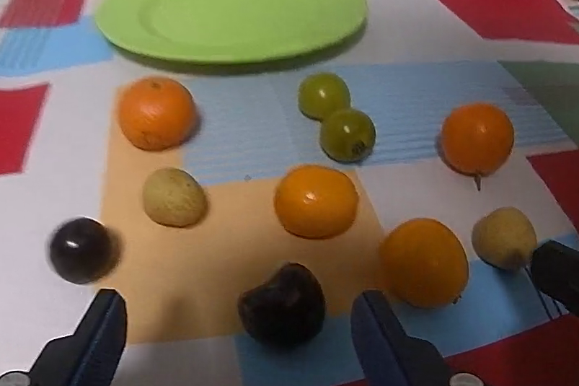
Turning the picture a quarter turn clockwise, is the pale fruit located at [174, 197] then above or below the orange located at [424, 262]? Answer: above
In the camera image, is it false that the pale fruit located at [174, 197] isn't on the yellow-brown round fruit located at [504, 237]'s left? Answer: yes
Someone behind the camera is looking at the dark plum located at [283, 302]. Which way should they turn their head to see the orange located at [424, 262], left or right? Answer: right
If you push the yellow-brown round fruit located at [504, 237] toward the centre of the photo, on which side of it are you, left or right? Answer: right
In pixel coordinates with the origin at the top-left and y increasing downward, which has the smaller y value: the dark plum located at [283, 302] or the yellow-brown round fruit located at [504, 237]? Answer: the yellow-brown round fruit
